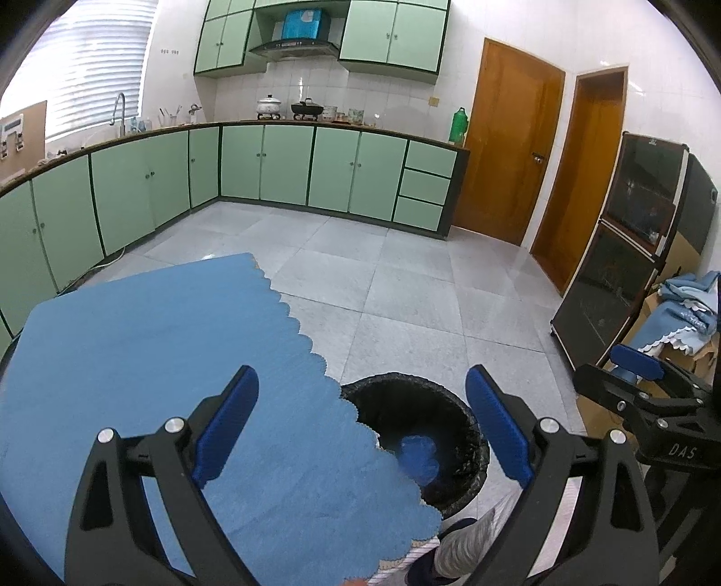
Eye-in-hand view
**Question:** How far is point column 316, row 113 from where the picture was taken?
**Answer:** 1.98 metres

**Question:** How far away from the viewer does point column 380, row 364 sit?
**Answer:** 1.02 metres

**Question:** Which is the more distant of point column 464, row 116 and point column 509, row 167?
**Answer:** point column 509, row 167

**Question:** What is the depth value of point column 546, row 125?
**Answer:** 1.88 metres

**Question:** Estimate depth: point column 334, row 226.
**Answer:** 2.08 metres

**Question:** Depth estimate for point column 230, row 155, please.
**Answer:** 2.07 metres

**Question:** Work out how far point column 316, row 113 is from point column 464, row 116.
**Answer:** 1.25 metres

